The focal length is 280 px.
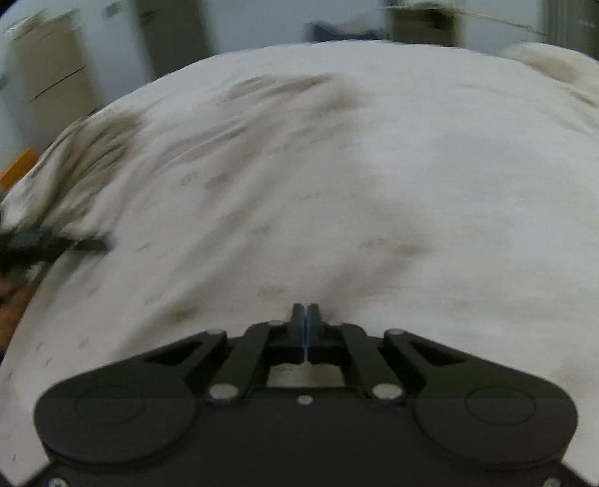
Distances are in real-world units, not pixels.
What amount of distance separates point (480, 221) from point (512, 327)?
0.095 m

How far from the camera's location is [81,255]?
0.700 feet

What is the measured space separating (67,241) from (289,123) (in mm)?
284

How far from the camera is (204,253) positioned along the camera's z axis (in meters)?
0.194

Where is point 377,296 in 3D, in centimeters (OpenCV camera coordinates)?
(4.5, 3.0, 17.2)

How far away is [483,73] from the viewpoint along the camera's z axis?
0.482 metres

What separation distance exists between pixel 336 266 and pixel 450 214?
10.8 cm

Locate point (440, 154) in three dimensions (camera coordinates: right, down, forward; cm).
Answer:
(14.7, -10.4, 26.6)

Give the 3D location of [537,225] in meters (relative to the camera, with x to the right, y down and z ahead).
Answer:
(0.202, -0.021, 0.180)

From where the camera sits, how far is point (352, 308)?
16.9cm

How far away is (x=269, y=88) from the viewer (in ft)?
1.116

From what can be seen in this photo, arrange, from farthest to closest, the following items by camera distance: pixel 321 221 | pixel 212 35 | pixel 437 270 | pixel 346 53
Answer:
pixel 212 35 → pixel 346 53 → pixel 321 221 → pixel 437 270

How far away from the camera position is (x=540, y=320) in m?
0.130

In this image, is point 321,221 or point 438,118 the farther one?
point 438,118

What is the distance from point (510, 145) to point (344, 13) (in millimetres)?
1958

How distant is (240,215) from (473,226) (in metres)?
0.188

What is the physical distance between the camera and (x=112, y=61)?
3.877 feet

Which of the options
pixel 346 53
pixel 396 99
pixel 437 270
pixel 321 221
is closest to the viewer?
pixel 437 270

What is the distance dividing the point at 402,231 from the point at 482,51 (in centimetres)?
176.0

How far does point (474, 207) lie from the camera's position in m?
0.207

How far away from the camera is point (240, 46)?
6.310ft

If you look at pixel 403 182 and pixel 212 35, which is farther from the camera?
pixel 212 35
